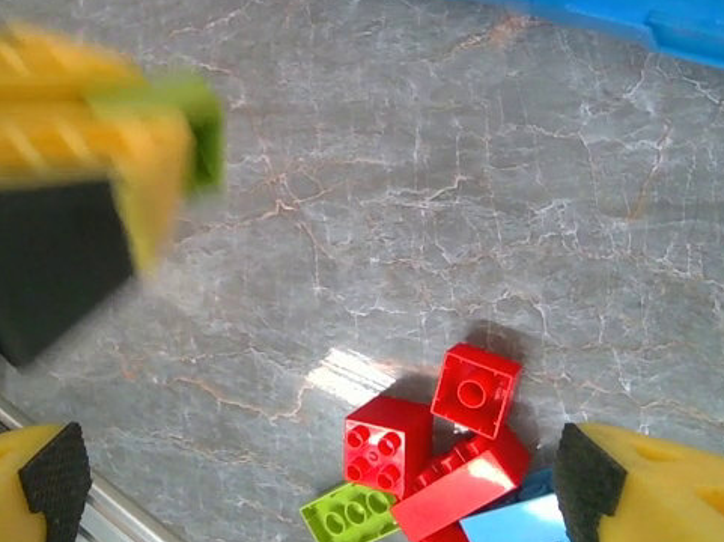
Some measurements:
Prompt: In this frame rotated by 180 degrees, is the green brick at pixel (349,518) to the right or left of the red lego at pixel (477,380)?
Response: right

Prompt: To guide a person at the camera from the red lego at pixel (477,380) to the green brick at pixel (349,518), do I say go left or right?
Response: left

Prompt: If each object's y is its pixel distance from the top edge of the image, which is farther from zero, the red lego at pixel (477,380) or the green brick at pixel (349,518)?
Response: the green brick

